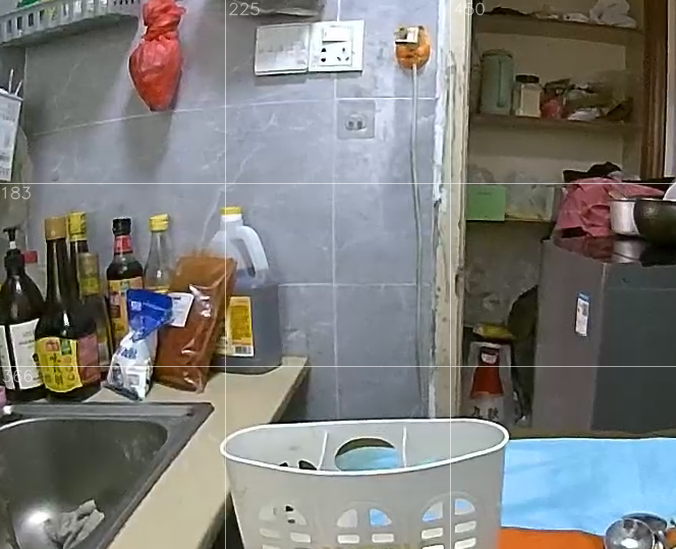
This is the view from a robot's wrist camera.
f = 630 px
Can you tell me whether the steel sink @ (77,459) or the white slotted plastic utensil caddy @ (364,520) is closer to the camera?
The white slotted plastic utensil caddy

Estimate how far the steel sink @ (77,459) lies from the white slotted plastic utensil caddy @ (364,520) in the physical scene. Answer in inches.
23.8 in

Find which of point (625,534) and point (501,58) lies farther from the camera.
Point (501,58)

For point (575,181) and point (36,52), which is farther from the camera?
Point (575,181)

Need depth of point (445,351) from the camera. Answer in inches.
40.3 in

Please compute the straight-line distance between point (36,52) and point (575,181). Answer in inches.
66.2 in

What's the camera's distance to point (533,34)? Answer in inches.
86.5 in

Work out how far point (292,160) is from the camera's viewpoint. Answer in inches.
39.3 in

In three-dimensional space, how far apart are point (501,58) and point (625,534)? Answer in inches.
80.2 in

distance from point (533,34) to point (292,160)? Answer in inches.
63.6 in

